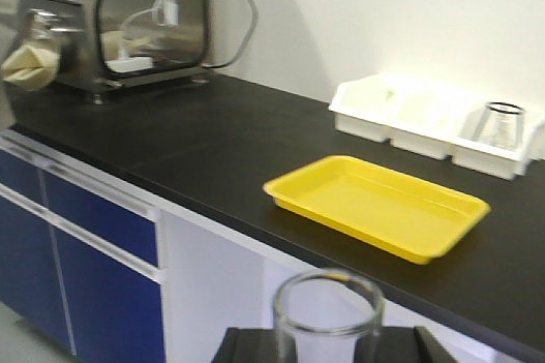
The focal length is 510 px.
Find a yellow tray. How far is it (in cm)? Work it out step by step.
Position in the image: (412, 217)
Edge pixels: (282, 175), (462, 236)
Apparent span = sqrt((462 - 282)^2 + (236 - 175)^2) = 190 px
Physical span ≈ 34.6 cm
Depth = focal length * physical span / apparent span = 510 * 34.6 / 190 = 92.9 cm
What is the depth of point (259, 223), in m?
0.856
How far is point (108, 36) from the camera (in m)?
1.398
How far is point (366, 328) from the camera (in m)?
0.106
